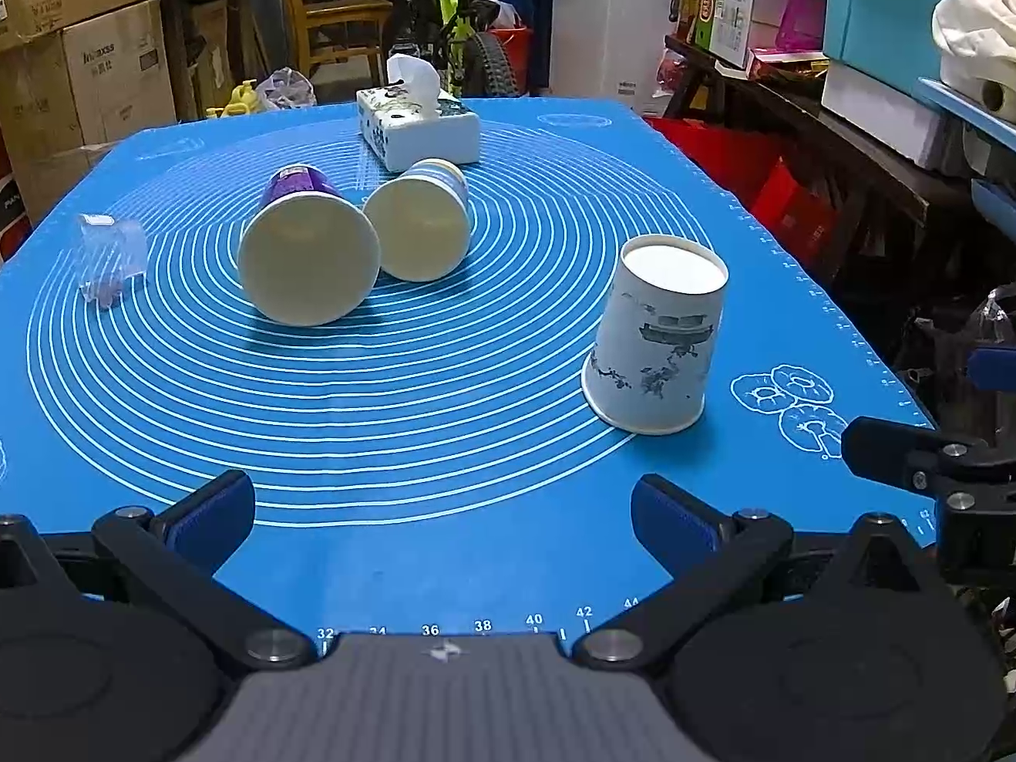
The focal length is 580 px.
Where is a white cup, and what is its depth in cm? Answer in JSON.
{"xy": [648, 362], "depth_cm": 24.4}
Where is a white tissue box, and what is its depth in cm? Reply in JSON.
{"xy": [396, 129], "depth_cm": 47.6}
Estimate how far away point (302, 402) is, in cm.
28.4
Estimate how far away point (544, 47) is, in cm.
200.6
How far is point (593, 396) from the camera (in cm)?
27.7
